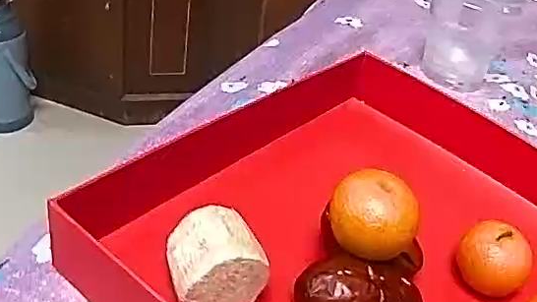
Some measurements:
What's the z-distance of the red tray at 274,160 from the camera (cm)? The depth is 31.9 cm.
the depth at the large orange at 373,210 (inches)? That's 8.7 in.
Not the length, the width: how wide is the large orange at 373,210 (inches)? I'd put it at 1.4 in.
